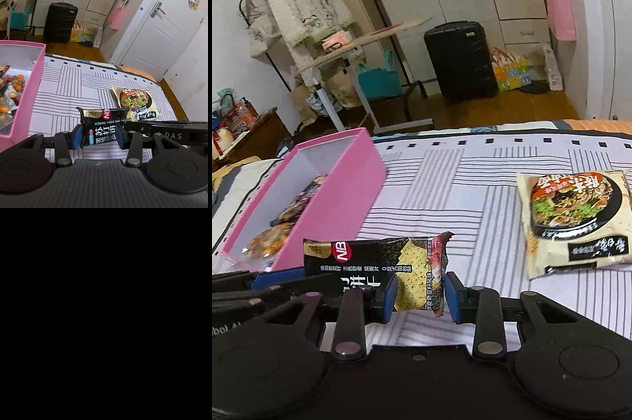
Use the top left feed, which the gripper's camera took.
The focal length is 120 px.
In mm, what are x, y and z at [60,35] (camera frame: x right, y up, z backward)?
(-538, 863, -1250)

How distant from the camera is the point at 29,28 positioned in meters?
1.015

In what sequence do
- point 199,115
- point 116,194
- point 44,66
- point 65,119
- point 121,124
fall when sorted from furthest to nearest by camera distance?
point 199,115 > point 44,66 > point 65,119 > point 121,124 > point 116,194

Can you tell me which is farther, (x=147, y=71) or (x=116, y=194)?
(x=147, y=71)

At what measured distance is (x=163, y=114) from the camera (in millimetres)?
464

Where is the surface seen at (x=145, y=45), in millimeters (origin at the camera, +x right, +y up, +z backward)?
(501, 693, -1240)

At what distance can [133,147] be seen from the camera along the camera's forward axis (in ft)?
0.257

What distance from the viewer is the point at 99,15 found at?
4.474ft

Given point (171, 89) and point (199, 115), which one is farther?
point (171, 89)

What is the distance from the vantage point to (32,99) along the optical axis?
0.794ft

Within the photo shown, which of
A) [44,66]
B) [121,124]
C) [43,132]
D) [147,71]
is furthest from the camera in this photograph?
[147,71]

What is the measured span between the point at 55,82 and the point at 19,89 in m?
0.124

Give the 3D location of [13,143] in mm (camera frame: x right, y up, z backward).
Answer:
(-133, -62, -133)

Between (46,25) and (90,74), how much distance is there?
121.9 centimetres

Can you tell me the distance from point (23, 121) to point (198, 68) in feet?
5.928

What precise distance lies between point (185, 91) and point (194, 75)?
268 millimetres

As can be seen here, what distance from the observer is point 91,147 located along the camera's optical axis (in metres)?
0.270

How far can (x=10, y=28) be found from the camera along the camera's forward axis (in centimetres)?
79.1

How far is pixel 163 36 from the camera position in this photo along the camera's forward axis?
3.768 feet

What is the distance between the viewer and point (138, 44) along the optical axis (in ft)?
4.028

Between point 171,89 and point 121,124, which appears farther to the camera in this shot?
point 171,89

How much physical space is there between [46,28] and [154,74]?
1.629 meters

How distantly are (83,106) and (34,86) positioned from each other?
0.145 meters
